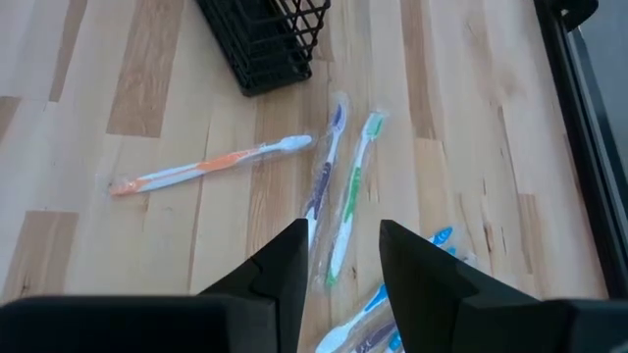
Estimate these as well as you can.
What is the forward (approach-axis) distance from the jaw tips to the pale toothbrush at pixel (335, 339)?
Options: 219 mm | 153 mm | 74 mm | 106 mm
106 mm
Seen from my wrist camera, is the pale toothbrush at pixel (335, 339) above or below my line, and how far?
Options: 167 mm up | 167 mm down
167 mm down
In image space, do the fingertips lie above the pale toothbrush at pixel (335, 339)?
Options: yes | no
yes
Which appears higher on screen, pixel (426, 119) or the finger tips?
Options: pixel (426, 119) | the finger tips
pixel (426, 119)
